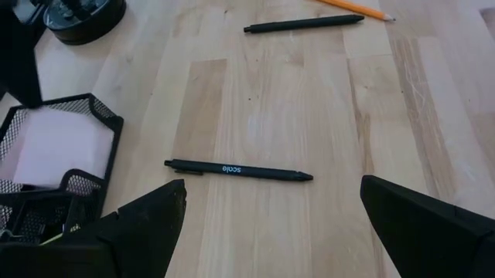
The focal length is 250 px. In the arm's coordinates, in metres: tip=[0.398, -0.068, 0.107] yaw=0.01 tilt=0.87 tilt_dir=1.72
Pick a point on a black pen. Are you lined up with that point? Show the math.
Black pen: pixel (184, 166)
Going straight down, the gripper lands at: (285, 230)
Offset right in the image ≈ -0.094 m
Offset up in the image ≈ 0.064 m
Image right, in the arm's axes = (cos(yaw), sin(yaw)) = (cos(0.01), sin(0.01)) = (1.000, 0.010)
Image up, in the arm's axes = (-sin(yaw), cos(yaw)) = (-0.010, 1.000)
Move = offset right · image right + offset up · image up = -0.094 · (1.000, 0.010) + 0.064 · (-0.010, 1.000) = (-0.095, 0.063) m
Goal = tip + move = (0.398, -0.068) + (-0.095, 0.063) = (0.303, -0.005) m
Length of the move = √((-0.095)² + 0.063²) = 0.114 m
Lined up (within 0.02 m)? 0.114 ≥ 0.02, so no
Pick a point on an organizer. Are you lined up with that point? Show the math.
Organizer: pixel (43, 213)
Going straight down, the gripper lands at: (285, 230)
Offset right in the image ≈ -0.227 m
Offset up in the image ≈ 0.019 m
Image right, in the arm's axes = (cos(yaw), sin(yaw)) = (cos(0.01), sin(0.01)) = (1.000, 0.010)
Image up, in the arm's axes = (-sin(yaw), cos(yaw)) = (-0.010, 1.000)
Move = offset right · image right + offset up · image up = -0.227 · (1.000, 0.010) + 0.019 · (-0.010, 1.000) = (-0.227, 0.017) m
Goal = tip + move = (0.398, -0.068) + (-0.227, 0.017) = (0.171, -0.051) m
Length of the move = √((-0.227)² + 0.017²) = 0.228 m
Lined up (within 0.02 m)? 0.228 ≥ 0.02, so no
